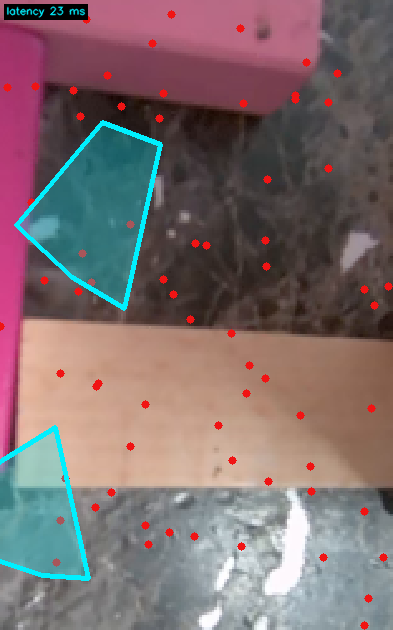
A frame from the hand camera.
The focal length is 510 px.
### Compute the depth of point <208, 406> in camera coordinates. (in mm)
77 millimetres

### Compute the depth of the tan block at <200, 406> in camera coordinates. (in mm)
76 millimetres

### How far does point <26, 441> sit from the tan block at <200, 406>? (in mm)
25 millimetres

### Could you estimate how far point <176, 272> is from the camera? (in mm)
93 millimetres

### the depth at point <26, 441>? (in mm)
68 millimetres

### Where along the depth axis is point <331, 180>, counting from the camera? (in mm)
105 millimetres

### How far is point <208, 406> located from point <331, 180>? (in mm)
50 millimetres

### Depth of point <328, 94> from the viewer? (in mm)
106 millimetres

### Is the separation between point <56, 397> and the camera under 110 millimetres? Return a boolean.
true

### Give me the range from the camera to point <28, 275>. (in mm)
85 millimetres

